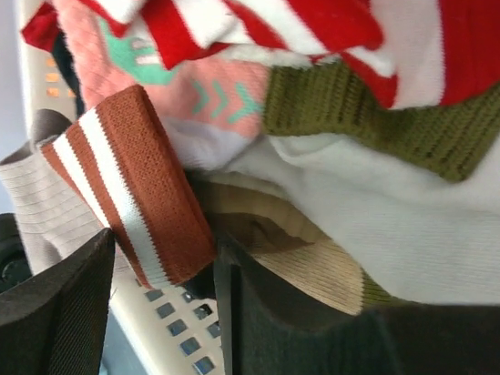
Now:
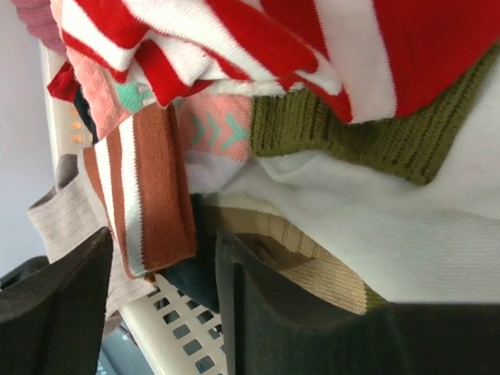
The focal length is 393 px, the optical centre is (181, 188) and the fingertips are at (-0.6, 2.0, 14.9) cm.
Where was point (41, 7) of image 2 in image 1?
out of view
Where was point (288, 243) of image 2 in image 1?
[287, 226]
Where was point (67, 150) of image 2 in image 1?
[43, 105]
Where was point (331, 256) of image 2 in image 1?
[332, 242]
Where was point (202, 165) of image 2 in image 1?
[203, 138]
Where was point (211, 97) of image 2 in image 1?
[221, 62]
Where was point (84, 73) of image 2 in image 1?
[71, 20]
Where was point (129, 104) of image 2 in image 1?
[121, 60]
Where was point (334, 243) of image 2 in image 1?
[340, 232]
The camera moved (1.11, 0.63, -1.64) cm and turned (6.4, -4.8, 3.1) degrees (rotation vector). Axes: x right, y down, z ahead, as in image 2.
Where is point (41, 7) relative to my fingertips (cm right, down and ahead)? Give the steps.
Match in image 1: out of view, so can't triangulate
Depth ~ 17.2 cm
Right of the camera = (x - centre x) * depth / focal length = (41 - 181) * 17.2 / 393 = -6.1 cm
Down from the camera = (y - centre y) * depth / focal length = (7 - 188) * 17.2 / 393 = -7.9 cm
From the fingertips = (right, down, depth) - fingertips = (-6.1, -7.9, 17.2) - (-0.6, 2.0, 14.9) = (-5.5, -9.9, 2.3) cm
Between the fingers? no
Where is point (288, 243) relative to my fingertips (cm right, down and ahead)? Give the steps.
Match in image 1: (287, 226)
Lens distortion: small
With the camera's turn undone = (287, 226) rotated by (-6.4, 4.8, -3.1) degrees = (329, 266)
Disparity in x = 329 - 288 = 41 px
Pixels from centre = 329 - 181 = 148 px
Depth = (focal length * move right - pixels from centre * move ahead) / disparity = (393 * 1.11 - 148 * (-1.64)) / 41 = (436.23 - (-242.72)) / 41 = 678.95 / 41 = 16.6 cm
Right of the camera = (x - centre x) * depth / focal length = (288 - 181) * 16.6 / 393 = 4.5 cm
Down from the camera = (y - centre y) * depth / focal length = (243 - 188) * 16.6 / 393 = 2.3 cm
From the fingertips = (right, down, depth) - fingertips = (4.5, 2.3, 16.6) - (-0.6, 2.0, 14.9) = (5.1, 0.3, 1.7) cm
Between the fingers? no
